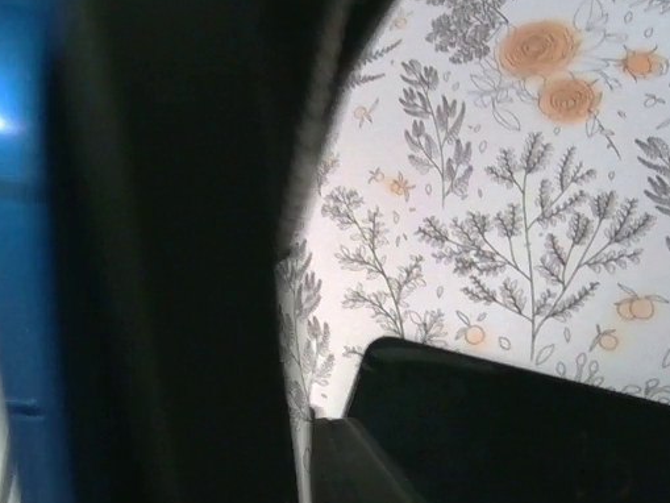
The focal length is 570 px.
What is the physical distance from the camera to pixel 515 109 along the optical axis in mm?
322

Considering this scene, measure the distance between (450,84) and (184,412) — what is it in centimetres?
33.1

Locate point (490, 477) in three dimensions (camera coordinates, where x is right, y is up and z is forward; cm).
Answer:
(6.3, -9.3, 24.1)

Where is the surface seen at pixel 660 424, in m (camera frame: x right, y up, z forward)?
(0.123, -0.066, 0.230)

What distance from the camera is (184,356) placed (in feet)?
0.132

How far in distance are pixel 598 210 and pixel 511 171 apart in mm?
46

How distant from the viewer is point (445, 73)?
0.350 meters

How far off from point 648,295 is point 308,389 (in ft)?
0.526

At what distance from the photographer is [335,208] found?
0.334m

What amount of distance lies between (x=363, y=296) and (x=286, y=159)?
0.248m

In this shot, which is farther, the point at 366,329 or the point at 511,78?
the point at 511,78

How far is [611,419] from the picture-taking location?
236 mm

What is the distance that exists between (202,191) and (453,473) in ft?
0.783

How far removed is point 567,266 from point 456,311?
55 millimetres

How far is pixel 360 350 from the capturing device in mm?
290

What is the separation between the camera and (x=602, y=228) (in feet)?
0.914

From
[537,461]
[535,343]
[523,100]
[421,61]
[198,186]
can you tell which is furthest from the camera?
[421,61]

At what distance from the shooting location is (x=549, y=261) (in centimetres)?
28.0

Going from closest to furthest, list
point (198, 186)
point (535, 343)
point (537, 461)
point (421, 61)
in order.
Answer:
point (198, 186) → point (537, 461) → point (535, 343) → point (421, 61)

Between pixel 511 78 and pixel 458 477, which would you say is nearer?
pixel 458 477

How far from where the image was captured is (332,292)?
0.310 metres

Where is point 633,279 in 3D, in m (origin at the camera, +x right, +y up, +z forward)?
(0.131, -0.012, 0.264)

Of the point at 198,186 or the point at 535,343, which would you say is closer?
the point at 198,186
